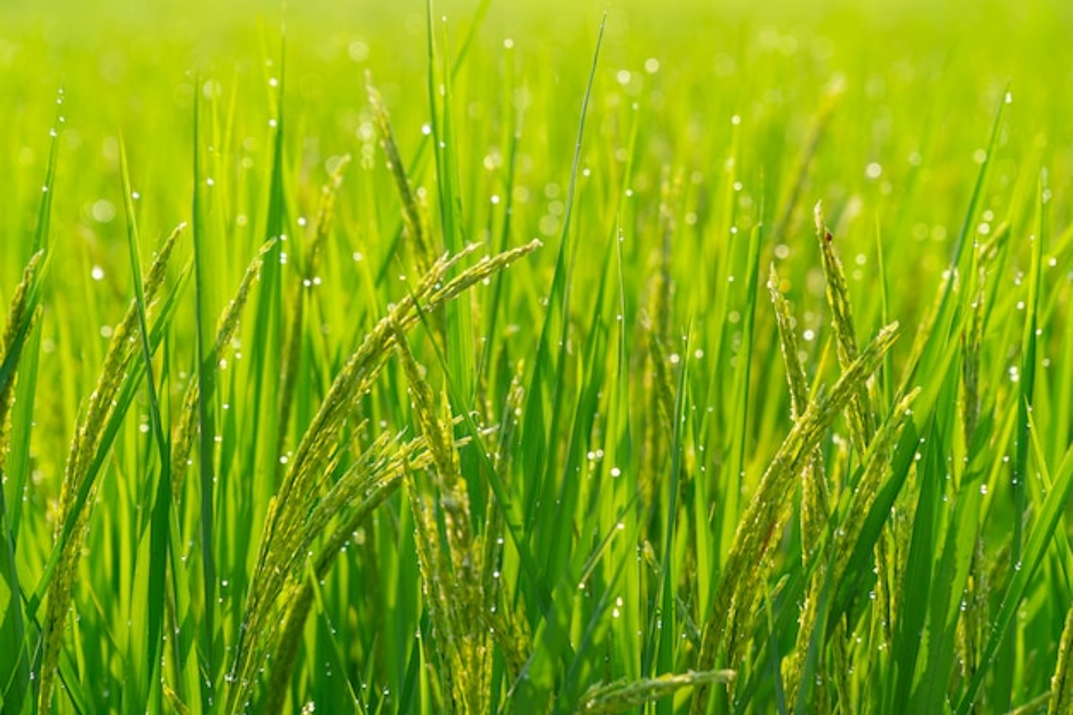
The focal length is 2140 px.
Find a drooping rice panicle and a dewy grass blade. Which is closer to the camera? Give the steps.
Drooping rice panicle: at (326, 448), depth ~ 84.6 cm
Dewy grass blade: at (161, 456), depth ~ 94.1 cm
Compare the depths: 84.6 < 94.1
Closer to the camera: drooping rice panicle
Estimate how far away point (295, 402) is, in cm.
113.8
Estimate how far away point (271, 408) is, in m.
1.105
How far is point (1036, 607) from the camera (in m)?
1.101
